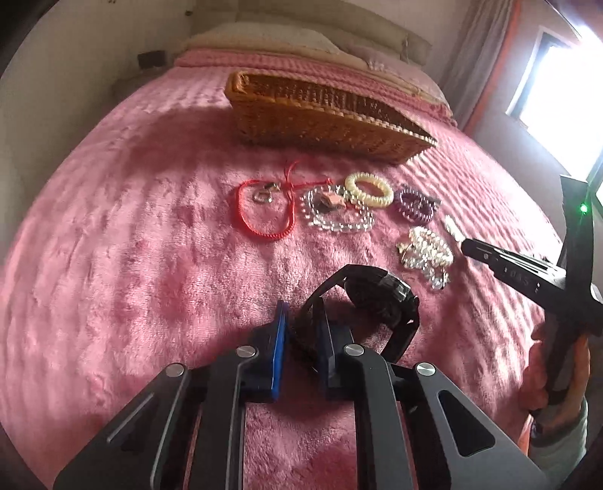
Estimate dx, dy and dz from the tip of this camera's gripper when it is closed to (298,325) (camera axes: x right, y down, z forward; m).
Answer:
(-0.002, 0.007, -0.006)

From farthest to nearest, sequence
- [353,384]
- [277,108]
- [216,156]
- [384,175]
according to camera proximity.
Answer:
[384,175] > [216,156] > [277,108] > [353,384]

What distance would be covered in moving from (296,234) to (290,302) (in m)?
0.056

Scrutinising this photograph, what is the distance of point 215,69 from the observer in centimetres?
57.1

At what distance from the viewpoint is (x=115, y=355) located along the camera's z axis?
3.37 inches

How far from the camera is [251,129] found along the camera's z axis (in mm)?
222

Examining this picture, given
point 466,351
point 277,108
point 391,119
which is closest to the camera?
point 466,351

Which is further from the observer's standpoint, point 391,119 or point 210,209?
point 391,119

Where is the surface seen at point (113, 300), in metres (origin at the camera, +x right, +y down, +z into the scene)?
(-0.113, 0.031, 0.103)

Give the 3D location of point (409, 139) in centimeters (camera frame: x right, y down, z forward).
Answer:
(13.7, -13.9, 24.8)

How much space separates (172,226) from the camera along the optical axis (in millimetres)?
148

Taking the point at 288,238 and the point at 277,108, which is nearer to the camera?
the point at 288,238

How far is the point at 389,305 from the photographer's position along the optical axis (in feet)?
0.388

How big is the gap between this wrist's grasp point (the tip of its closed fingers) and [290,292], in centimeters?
1.5

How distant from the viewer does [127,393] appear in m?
0.076

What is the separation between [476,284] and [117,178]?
0.377 meters

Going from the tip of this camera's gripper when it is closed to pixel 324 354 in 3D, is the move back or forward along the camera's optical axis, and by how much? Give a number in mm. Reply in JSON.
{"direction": "back", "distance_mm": 53}

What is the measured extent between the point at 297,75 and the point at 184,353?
89.2cm

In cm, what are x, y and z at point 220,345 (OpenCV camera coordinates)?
(-4.3, 5.1, 11.1)

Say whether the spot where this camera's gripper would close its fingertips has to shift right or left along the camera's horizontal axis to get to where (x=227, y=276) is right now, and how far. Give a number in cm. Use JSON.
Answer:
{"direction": "left", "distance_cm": 4.5}

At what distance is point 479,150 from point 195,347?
1338mm

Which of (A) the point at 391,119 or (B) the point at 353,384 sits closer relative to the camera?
(B) the point at 353,384

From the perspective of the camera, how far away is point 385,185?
24.2 centimetres

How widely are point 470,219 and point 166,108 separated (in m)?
0.509

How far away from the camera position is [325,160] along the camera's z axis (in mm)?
256

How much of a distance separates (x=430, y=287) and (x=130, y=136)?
1.243ft

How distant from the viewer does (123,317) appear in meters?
0.100
